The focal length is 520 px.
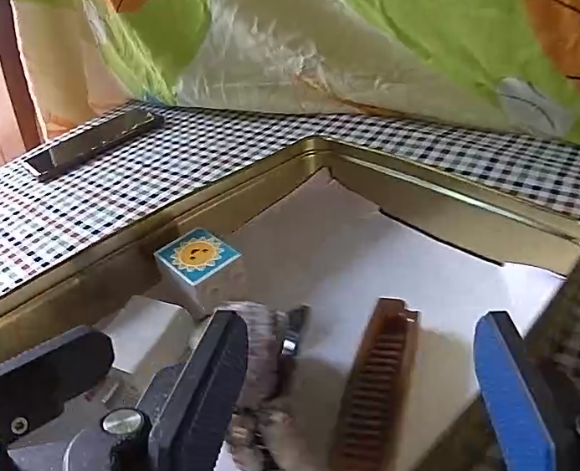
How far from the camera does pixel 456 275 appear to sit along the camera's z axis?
0.267m

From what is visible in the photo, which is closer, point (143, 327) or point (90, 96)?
point (143, 327)

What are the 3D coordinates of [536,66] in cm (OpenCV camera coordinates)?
(17.8, -12.2, 32.9)

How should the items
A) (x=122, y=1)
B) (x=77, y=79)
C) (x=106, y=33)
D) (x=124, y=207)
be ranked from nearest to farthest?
(x=124, y=207), (x=122, y=1), (x=106, y=33), (x=77, y=79)

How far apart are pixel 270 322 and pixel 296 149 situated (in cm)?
16.2

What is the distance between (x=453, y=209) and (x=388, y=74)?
0.198 meters

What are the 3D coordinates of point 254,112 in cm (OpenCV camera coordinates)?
(-3.9, -13.0, 53.9)

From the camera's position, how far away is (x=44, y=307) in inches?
9.48

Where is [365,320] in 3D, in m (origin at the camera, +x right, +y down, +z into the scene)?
(0.037, 0.043, 0.251)

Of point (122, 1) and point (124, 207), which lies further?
point (122, 1)

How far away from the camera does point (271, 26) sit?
1.499ft

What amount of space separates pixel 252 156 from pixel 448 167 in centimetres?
16.9

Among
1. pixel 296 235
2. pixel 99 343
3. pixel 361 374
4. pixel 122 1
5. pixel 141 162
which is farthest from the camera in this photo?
pixel 122 1

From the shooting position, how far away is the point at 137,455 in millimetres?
78

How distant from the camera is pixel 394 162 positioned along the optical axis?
298mm

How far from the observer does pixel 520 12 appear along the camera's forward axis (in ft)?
1.021

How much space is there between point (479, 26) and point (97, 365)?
13.35 inches

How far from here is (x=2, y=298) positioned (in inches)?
8.83

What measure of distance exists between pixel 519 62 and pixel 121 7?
0.418 meters

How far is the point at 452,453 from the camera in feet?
0.489

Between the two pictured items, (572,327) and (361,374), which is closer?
(361,374)

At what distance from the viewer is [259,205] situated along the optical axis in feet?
1.061

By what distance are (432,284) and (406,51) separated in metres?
0.226
